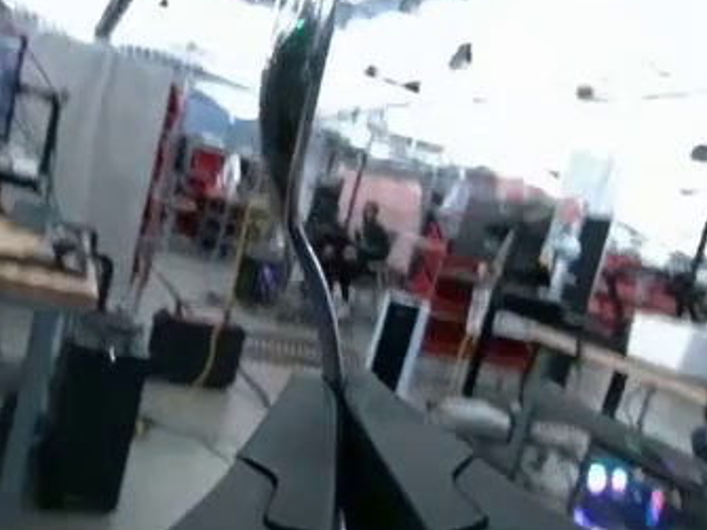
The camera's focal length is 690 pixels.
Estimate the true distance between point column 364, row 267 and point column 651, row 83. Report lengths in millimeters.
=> Straight line: 2287 mm.
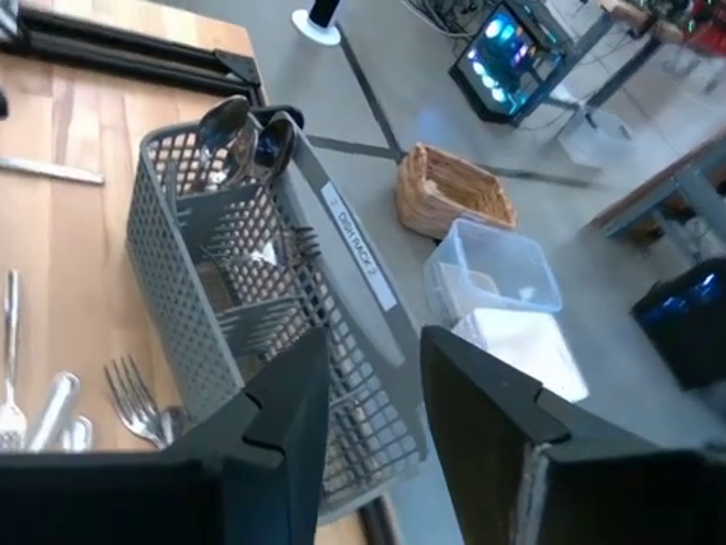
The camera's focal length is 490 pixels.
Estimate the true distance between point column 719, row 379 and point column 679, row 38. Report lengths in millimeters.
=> Straight line: 2010 mm.
